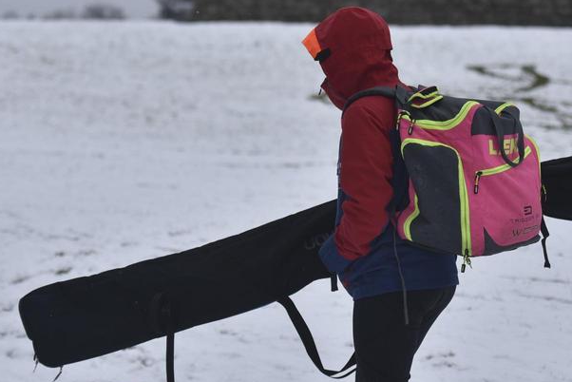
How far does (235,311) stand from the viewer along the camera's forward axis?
4137 millimetres

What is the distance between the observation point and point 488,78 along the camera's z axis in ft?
76.5

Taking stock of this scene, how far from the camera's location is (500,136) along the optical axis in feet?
11.6

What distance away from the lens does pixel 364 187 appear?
3.47 metres

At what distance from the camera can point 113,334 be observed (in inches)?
165

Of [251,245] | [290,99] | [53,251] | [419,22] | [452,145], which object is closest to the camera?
[452,145]

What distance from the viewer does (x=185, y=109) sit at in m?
19.3

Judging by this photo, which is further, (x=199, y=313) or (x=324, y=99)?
(x=324, y=99)

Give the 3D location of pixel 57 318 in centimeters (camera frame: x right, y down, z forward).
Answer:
(-84, 47, 420)

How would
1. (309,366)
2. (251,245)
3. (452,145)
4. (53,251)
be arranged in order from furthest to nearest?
(53,251)
(309,366)
(251,245)
(452,145)

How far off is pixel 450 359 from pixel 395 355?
9.33ft

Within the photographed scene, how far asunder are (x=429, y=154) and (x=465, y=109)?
0.69 feet

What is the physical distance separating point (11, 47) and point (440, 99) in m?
22.1

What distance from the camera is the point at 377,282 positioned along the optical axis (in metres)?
3.57

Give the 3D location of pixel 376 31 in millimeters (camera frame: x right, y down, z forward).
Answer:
(289, -507, 3618)

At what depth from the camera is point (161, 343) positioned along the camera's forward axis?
21.7 ft

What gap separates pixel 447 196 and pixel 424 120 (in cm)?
25

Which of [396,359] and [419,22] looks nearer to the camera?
[396,359]

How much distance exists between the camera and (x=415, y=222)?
3495 millimetres

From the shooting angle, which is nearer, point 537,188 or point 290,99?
point 537,188

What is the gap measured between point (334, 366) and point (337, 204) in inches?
106

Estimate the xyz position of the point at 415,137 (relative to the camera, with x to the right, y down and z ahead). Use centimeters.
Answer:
(40, -16, 347)

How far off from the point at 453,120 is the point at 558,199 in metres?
0.76
